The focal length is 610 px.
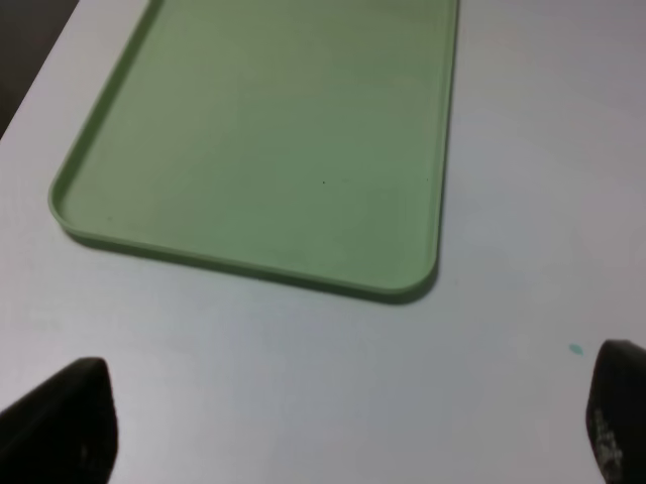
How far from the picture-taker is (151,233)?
0.406m

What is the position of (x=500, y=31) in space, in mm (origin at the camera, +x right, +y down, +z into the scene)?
(159, -184, 551)

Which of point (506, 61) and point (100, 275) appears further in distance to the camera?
point (506, 61)

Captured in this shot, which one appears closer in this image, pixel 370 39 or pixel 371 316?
pixel 371 316

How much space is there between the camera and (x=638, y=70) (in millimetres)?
535

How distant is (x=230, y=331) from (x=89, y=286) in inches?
3.68

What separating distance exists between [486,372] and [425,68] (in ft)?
0.870

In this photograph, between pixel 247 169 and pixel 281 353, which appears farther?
pixel 247 169

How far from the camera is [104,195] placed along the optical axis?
421 mm

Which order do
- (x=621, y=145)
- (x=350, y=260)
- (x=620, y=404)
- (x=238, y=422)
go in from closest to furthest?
(x=620, y=404)
(x=238, y=422)
(x=350, y=260)
(x=621, y=145)

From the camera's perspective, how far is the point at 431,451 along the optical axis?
34.2 centimetres

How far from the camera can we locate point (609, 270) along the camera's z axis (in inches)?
16.39

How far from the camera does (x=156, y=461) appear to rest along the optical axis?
1.079 feet

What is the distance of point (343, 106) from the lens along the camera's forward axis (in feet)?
1.583

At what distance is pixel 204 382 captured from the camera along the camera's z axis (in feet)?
1.164

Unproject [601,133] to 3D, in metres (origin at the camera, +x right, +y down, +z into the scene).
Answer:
(0.220, -0.083, 0.488)

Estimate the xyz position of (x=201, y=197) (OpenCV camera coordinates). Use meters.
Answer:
(-0.083, -0.029, 0.425)

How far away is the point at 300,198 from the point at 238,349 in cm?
11.9

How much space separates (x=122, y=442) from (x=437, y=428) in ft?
0.568

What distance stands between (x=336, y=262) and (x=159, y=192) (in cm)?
13.3

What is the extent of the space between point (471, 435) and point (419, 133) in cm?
22.8

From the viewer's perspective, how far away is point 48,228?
0.406 m

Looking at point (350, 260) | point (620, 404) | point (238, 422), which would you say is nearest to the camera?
point (620, 404)
